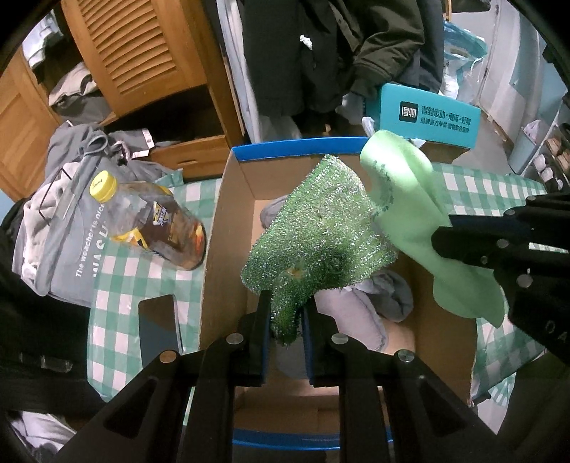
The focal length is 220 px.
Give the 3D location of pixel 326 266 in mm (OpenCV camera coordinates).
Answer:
(22, 18, 113)

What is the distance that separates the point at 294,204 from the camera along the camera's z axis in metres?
0.127

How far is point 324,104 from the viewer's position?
48.0cm

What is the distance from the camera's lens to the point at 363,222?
127mm

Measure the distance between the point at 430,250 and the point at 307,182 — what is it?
0.088m

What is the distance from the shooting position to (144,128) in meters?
0.695

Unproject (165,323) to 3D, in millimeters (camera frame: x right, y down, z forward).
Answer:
(-175, 133, 264)

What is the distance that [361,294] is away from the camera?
0.655 ft

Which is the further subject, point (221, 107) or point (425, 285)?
point (221, 107)

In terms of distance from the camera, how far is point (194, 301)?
0.938 feet

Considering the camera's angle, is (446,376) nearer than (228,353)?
No

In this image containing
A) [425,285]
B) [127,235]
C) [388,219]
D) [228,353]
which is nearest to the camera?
[228,353]

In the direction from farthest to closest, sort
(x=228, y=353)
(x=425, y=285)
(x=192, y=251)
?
(x=192, y=251) > (x=425, y=285) > (x=228, y=353)

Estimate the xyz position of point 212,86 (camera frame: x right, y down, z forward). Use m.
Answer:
(-0.212, -0.428, 0.517)

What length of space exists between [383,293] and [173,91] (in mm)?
713

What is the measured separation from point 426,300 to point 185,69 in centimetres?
72.5

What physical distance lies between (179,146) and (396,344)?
2.786 ft

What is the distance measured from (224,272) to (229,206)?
7.5 centimetres

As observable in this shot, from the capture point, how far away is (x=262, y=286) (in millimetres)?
120

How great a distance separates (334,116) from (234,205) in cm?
73.7

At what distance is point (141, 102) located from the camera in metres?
0.505

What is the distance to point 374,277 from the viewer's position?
8.11 inches

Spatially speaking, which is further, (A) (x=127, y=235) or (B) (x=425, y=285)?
(B) (x=425, y=285)
